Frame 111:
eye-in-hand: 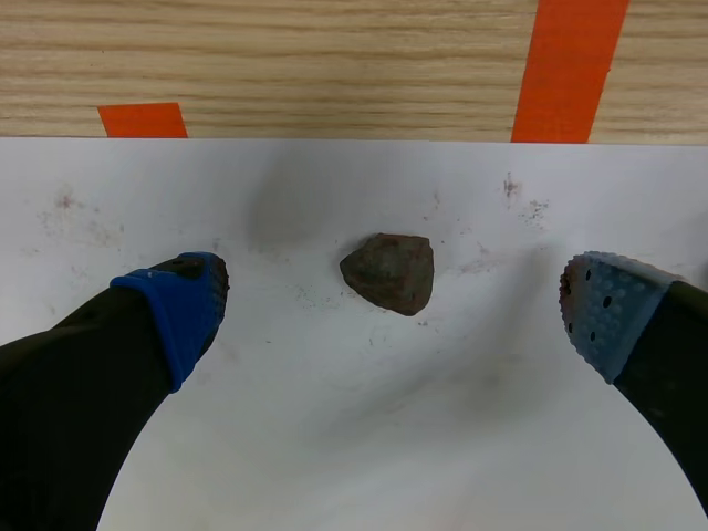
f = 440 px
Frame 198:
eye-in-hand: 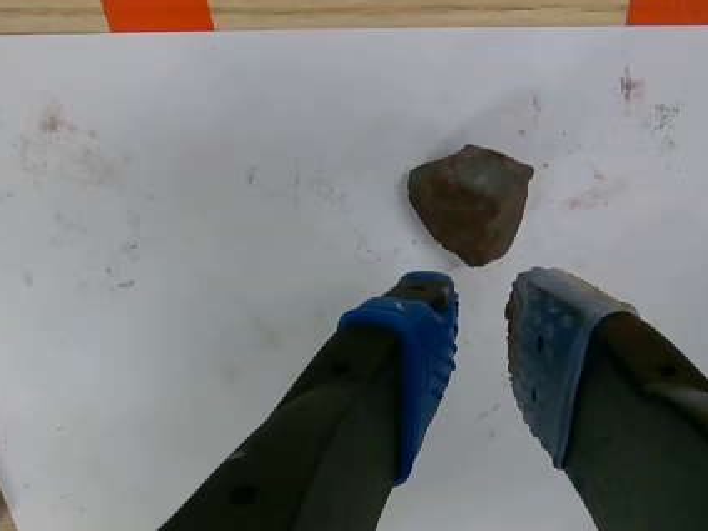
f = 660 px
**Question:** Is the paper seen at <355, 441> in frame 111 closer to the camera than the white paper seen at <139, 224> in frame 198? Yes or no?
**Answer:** No

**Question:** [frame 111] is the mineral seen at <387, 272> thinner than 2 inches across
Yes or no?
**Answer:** Yes

